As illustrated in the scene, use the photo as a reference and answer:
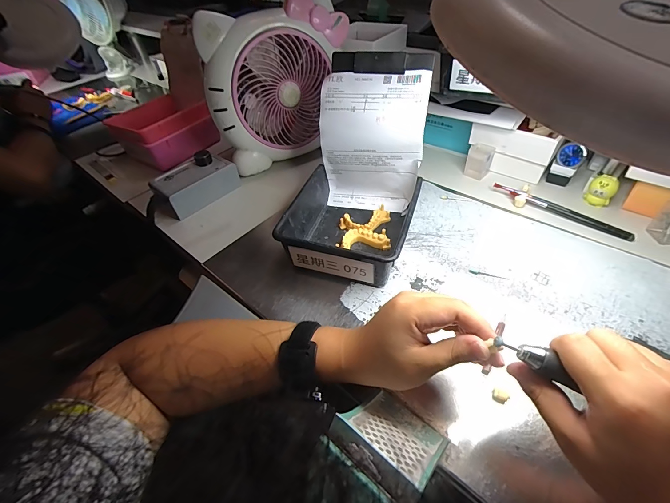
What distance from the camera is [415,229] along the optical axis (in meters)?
0.490

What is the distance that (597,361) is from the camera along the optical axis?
20.4 cm

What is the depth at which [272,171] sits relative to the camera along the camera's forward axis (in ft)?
2.106

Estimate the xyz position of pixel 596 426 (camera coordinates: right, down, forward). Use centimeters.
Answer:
(16.0, 10.7, 19.6)

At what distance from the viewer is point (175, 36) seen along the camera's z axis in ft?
2.375

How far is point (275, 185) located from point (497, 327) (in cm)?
44.1

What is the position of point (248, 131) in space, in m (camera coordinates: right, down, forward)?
(-0.157, -0.216, 0.581)

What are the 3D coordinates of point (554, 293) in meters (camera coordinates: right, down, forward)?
(0.265, 0.051, 0.389)

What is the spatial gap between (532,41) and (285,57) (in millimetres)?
508

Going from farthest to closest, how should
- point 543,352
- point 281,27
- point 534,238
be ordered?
point 281,27, point 534,238, point 543,352

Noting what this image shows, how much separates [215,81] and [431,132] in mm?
412

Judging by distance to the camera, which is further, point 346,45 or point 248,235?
point 346,45

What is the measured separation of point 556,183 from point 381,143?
1.065 feet

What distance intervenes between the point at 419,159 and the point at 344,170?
0.119 metres

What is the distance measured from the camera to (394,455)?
0.822 ft

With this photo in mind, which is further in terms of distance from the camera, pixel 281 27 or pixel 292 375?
pixel 281 27

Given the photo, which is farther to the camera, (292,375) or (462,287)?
(462,287)

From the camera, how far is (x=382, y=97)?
1.439 ft

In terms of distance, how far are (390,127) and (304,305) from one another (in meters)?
0.266

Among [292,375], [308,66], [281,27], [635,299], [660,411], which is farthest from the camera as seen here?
[308,66]

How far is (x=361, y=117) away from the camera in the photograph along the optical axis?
1.468 ft

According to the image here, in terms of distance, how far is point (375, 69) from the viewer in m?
0.435

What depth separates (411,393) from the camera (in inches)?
12.79
